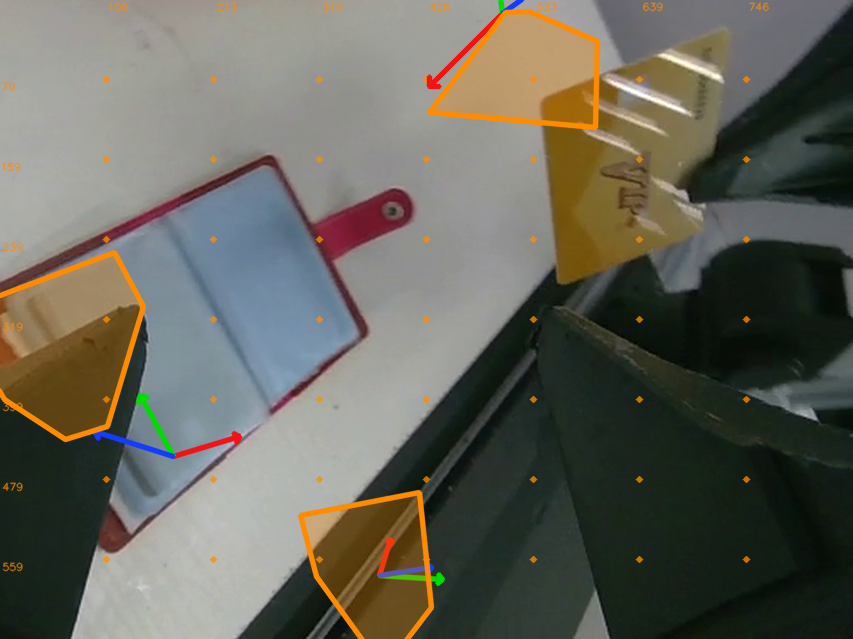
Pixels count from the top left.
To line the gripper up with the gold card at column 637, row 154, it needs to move 0.091 m right.
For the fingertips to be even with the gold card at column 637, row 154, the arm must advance 0.067 m.
